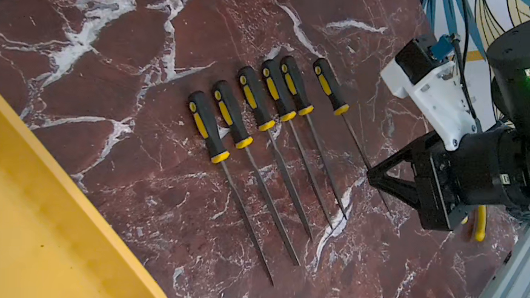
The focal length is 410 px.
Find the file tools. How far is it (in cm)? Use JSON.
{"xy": [254, 100], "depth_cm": 39.9}
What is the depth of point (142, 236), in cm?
31.2
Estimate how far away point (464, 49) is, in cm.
65.1
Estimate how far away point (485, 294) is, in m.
0.547
